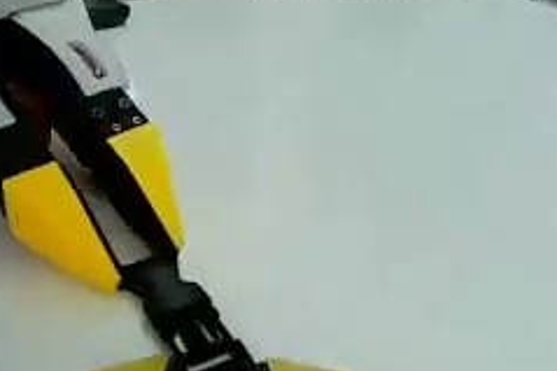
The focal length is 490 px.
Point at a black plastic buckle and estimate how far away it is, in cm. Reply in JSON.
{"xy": [217, 367], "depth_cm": 12.6}
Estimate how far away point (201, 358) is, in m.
0.130
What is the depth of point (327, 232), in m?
0.200
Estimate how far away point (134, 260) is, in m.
0.176
